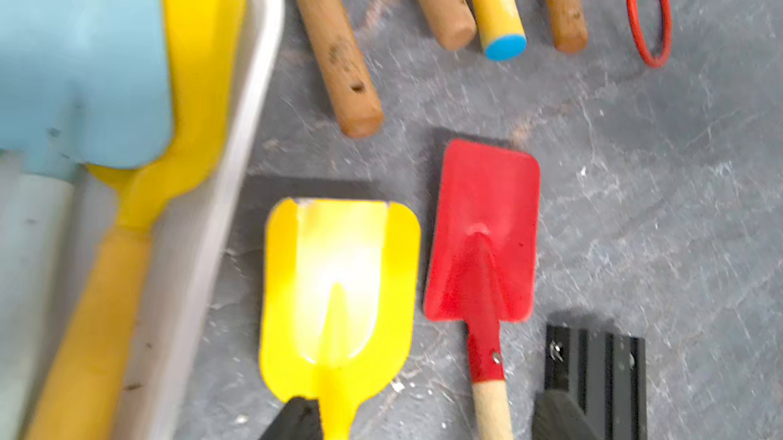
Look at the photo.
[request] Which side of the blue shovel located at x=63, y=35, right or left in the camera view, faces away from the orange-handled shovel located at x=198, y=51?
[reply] left
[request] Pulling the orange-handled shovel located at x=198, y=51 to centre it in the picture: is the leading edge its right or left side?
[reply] right
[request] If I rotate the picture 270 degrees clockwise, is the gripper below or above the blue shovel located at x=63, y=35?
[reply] above
